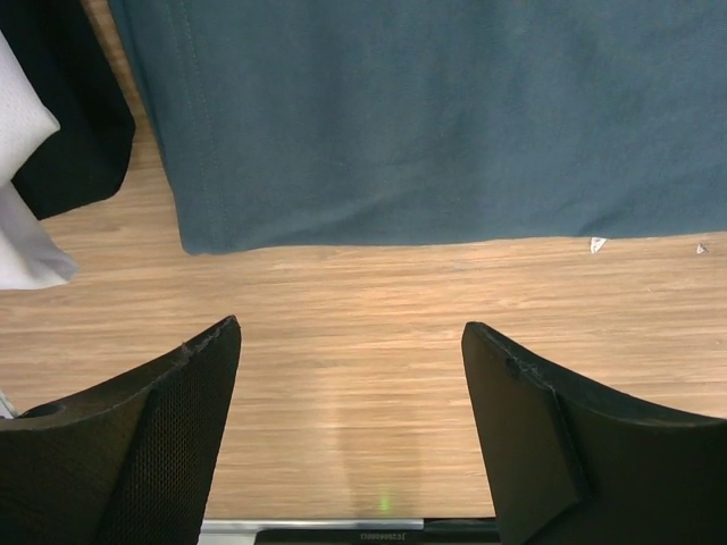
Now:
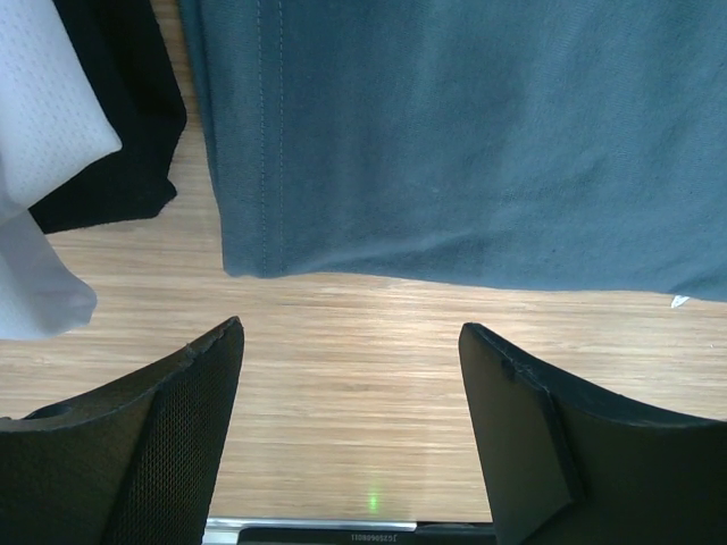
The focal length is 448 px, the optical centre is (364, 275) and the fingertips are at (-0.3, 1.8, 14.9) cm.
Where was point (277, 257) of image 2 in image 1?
[224, 235]
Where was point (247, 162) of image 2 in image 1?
[188, 159]
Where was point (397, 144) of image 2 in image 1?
[299, 129]
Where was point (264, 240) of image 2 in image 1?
[211, 221]
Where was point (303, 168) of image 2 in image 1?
[232, 158]
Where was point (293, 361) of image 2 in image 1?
[265, 340]
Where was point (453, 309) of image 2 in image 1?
[391, 274]
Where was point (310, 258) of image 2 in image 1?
[251, 234]
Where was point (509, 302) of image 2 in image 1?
[438, 262]
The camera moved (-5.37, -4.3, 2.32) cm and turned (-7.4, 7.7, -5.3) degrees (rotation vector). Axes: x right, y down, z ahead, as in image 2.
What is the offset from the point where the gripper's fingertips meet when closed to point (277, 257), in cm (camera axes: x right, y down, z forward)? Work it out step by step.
Match in image 1: (224, 235)
Lens distortion: small
Without the rotation = (224, 235) rotated by (7.4, -7.7, 5.3) degrees = (158, 155)
Shift in x = 158 − 277 = -119 px
Pixels from centre = 158 − 364 = -206 px
Depth = (focal length × move right − pixels from centre × move ahead) / shift = (448 × (-5.37) − (-206) × 2.32) / (-119) = (-2405.76 − (-477.92)) / (-119) = -1927.84 / (-119) = 16.2 cm
Right of the camera = (x − centre x) × depth / focal length = (277 − 364) × 16.2 / 448 = -3.1 cm
Down from the camera = (y − centre y) × depth / focal length = (257 − 275) × 16.2 / 448 = -0.7 cm
From the fingertips = (right, down, depth) − fingertips = (-3.1, -0.7, 16.2) − (-0.3, 1.8, 14.9) = (-2.8, -2.5, 1.3) cm
Between the fingers? no
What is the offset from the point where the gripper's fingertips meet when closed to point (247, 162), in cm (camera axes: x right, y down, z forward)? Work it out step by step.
Match in image 1: (188, 159)
Lens distortion: small
Without the rotation = (188, 159) rotated by (7.4, -7.7, 5.3) degrees = (120, 64)
Shift in x = 120 − 247 = -127 px
Pixels from centre = 120 − 364 = -244 px
Depth = (focal length × move right − pixels from centre × move ahead) / shift = (448 × (-5.37) − (-244) × 2.32) / (-127) = (-2405.76 − (-566.08)) / (-127) = -1839.68 / (-127) = 14.5 cm
Right of the camera = (x − centre x) × depth / focal length = (247 − 364) × 14.5 / 448 = -3.8 cm
Down from the camera = (y − centre y) × depth / focal length = (162 − 275) × 14.5 / 448 = -3.7 cm
From the fingertips = (right, down, depth) − fingertips = (-3.8, -3.7, 14.5) − (-0.3, 1.8, 14.9) = (-3.5, -5.5, -0.4) cm
Between the fingers? no
